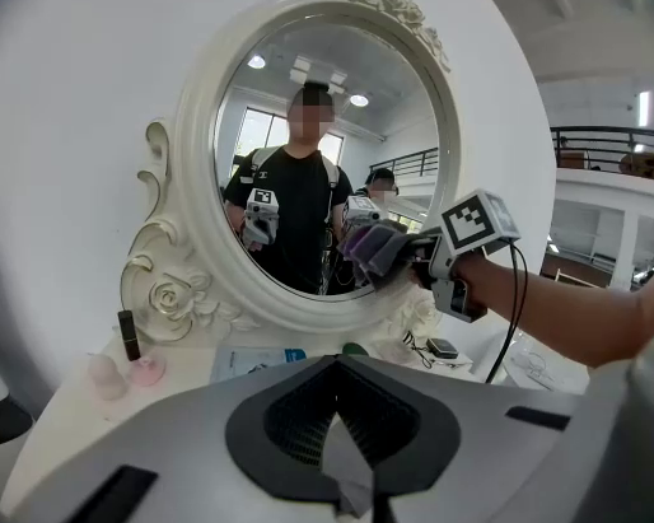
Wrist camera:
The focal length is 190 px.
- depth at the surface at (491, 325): 720 mm
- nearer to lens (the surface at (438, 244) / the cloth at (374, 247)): The surface at (438, 244)
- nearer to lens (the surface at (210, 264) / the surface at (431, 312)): The surface at (210, 264)
